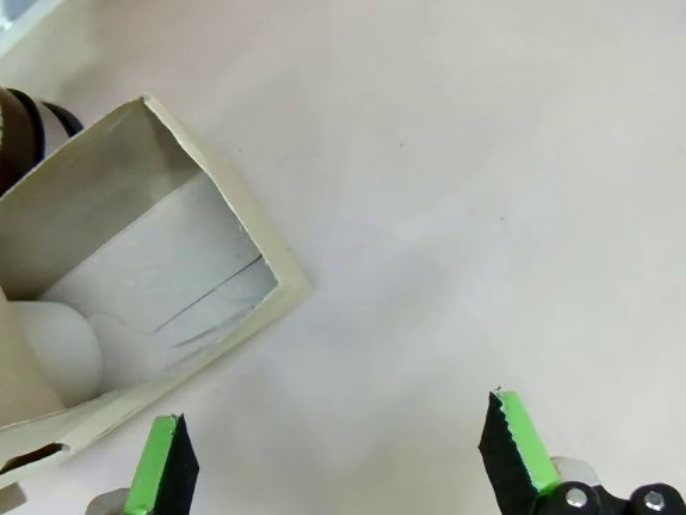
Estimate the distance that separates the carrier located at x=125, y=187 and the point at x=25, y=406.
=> 11.4 cm
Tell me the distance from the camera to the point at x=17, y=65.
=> 27.4 cm
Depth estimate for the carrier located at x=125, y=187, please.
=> 21.5 cm
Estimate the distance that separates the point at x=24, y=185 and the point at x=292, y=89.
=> 14.3 cm
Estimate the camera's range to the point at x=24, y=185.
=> 16.3 cm
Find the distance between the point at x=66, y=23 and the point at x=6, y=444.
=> 27.1 cm
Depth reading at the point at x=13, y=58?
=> 27.5 cm
